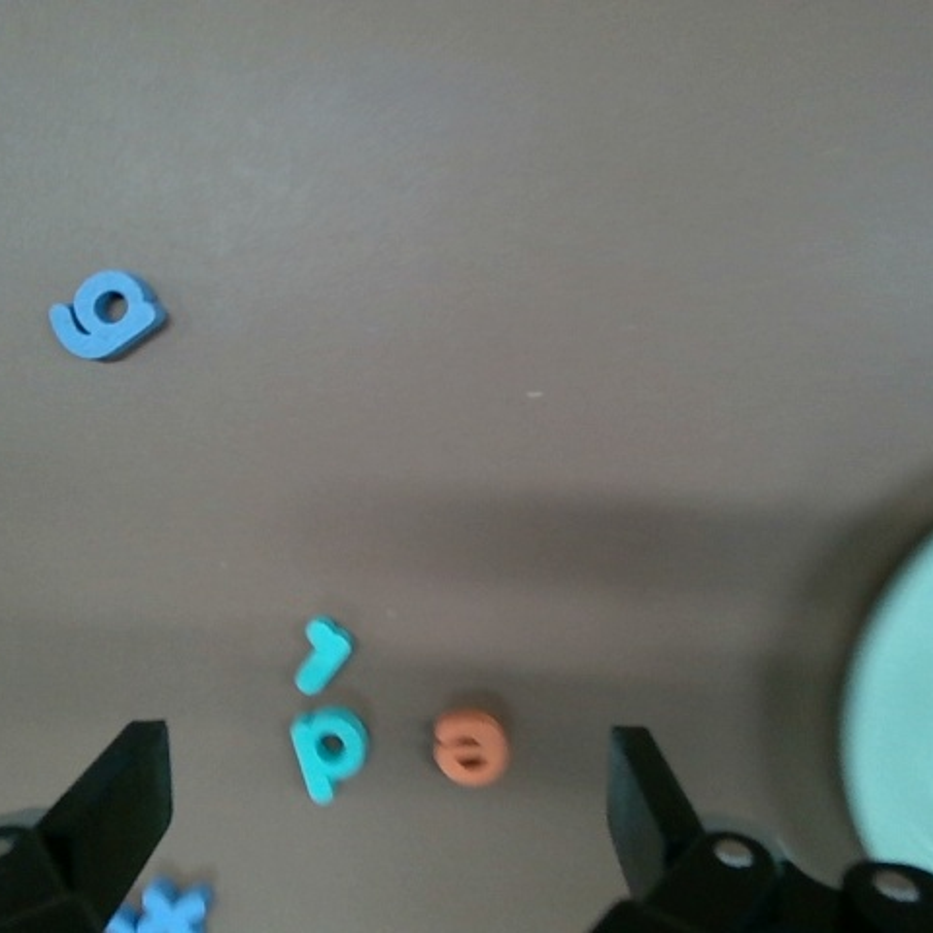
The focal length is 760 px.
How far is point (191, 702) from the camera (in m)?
0.276
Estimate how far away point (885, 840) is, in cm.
25.6
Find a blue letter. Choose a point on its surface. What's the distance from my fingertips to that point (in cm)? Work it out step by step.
Where the fingertips would meet: at (396, 743), depth ≈ 16.4 cm
Blue letter: at (105, 315), depth ≈ 25.3 cm
Ahead = object depth − fingertip depth = 25.3 − 16.4 = 8.9 cm
Right of the fingertips ≈ -10.4 cm
Down from the fingertips ≈ -11.2 cm
Total distance = √(ahead² + right² + down²) = √(8.9² + (-10.4)² + (-11.2)²) = 17.7 cm
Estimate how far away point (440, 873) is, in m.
0.286
